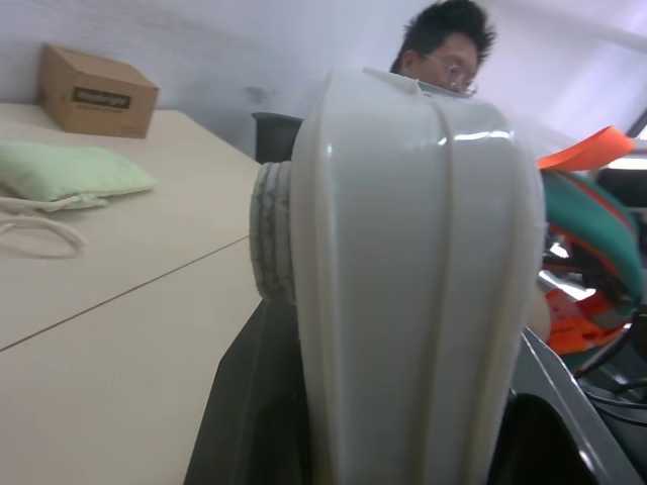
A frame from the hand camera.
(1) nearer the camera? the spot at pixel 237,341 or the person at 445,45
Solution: the spot at pixel 237,341
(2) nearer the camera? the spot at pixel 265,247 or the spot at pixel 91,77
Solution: the spot at pixel 265,247
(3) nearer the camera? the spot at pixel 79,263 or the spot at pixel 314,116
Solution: the spot at pixel 314,116
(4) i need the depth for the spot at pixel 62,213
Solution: 46.4 centimetres
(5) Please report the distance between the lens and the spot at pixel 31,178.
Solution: 42.7 centimetres
